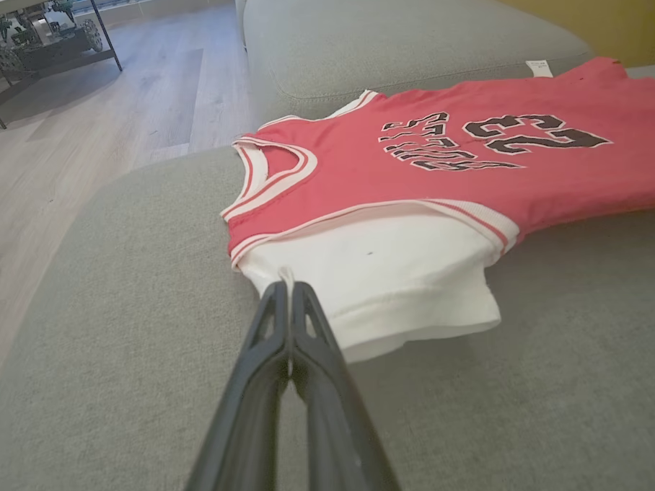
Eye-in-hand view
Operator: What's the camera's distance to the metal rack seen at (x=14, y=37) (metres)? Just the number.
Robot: 1.905
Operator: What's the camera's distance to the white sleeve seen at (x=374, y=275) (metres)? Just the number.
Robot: 0.154
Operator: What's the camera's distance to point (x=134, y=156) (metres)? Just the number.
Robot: 1.145
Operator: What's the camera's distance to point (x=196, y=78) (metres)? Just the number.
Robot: 1.586
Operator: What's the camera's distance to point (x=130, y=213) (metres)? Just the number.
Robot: 0.315
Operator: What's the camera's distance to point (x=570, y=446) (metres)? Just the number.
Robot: 0.162
